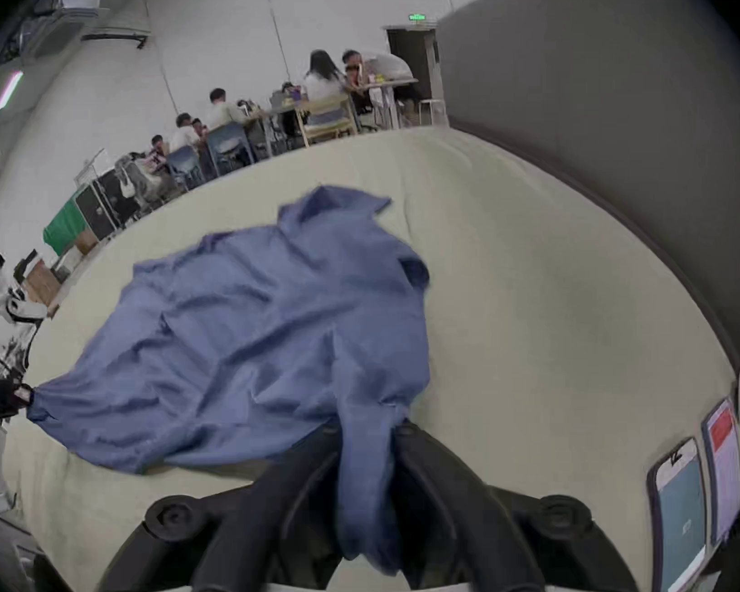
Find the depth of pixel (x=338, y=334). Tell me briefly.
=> About 22.7 centimeters from the camera.
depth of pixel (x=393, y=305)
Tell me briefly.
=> It's about 25.1 centimeters away.
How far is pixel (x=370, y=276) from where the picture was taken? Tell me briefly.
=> Looks like 27.8 centimeters.
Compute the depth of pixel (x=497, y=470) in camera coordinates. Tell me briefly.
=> It's about 14.3 centimeters away.
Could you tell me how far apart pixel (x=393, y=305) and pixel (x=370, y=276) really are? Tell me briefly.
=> 4.6 centimeters
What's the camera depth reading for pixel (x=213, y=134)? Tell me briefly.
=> Looks like 212.5 centimeters.
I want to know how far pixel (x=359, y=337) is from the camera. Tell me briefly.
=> Roughly 22.7 centimeters from the viewpoint.
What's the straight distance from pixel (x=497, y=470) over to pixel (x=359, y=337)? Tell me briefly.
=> 15.9 centimeters
